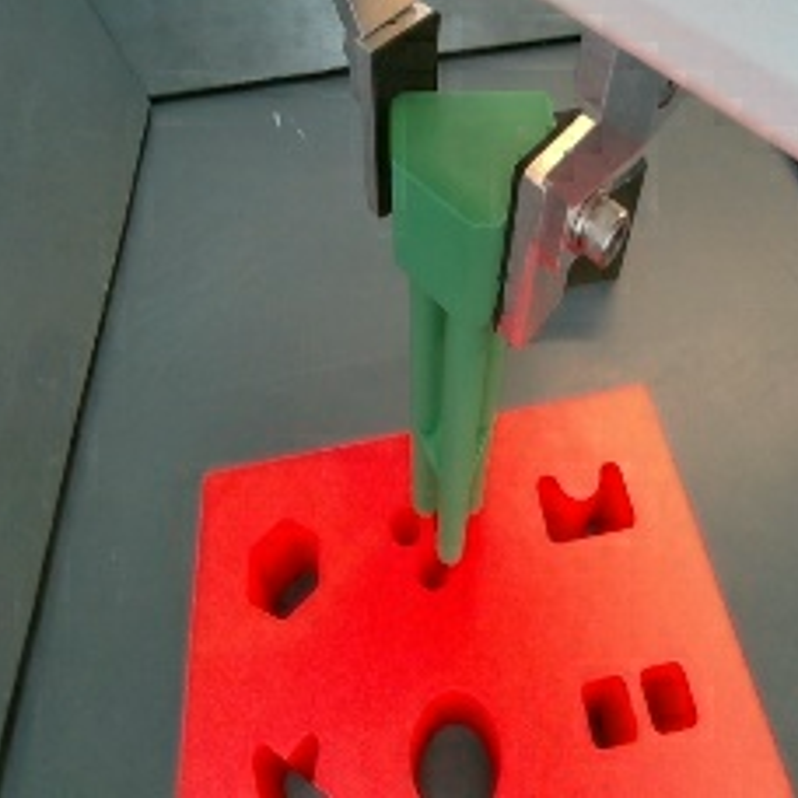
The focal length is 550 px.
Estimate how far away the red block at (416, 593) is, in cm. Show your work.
Actual size ≈ 22.7 cm
Edges: (197, 593), (719, 593)
Size in pixels = 719 - 197 = 522 px
Distance from the camera = focal length × actual size / size in pixels = 550 × 22.7 / 522 = 23.9 cm
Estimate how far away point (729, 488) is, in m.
0.307
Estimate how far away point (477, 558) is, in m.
0.244
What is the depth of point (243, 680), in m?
0.225
